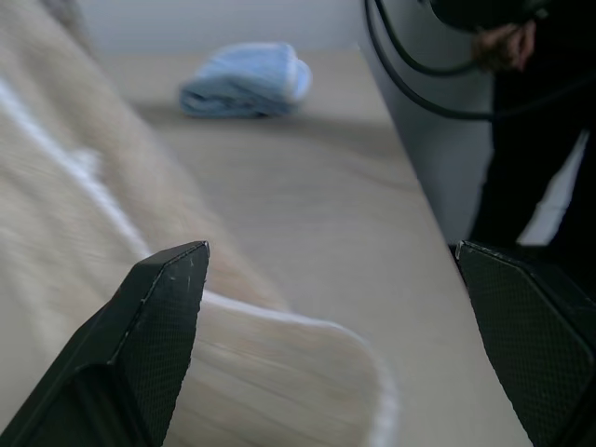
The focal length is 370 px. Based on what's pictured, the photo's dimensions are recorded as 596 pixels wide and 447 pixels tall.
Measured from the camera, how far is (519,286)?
2.93 inches

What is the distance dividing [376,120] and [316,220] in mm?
210

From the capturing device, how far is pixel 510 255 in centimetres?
8.2

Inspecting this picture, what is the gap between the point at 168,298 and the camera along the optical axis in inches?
2.92

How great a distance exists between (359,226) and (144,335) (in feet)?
0.783

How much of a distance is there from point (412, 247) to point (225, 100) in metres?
0.307

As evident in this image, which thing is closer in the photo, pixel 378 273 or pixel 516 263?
pixel 516 263

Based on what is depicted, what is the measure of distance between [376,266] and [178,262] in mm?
194

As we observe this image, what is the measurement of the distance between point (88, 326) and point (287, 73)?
0.422m

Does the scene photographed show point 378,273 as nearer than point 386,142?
Yes

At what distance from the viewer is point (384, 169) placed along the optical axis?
1.170 ft

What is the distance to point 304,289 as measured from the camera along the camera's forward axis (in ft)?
0.777

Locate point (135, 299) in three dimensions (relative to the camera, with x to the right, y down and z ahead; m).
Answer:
(-0.030, 0.013, 0.066)

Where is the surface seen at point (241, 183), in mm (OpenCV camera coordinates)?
(-52, -38, 336)

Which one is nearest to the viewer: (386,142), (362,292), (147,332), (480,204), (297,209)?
(147,332)

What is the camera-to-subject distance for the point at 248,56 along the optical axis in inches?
19.20

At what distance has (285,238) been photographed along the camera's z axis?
0.276 meters

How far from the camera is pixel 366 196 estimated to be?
1.053 feet

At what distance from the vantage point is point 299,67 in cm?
45.2

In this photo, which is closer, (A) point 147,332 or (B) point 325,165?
(A) point 147,332

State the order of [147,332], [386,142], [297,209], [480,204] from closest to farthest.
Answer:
[147,332] → [297,209] → [386,142] → [480,204]

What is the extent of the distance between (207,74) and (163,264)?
43.4cm

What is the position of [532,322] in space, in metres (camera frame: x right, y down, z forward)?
(0.045, 0.019, 0.070)
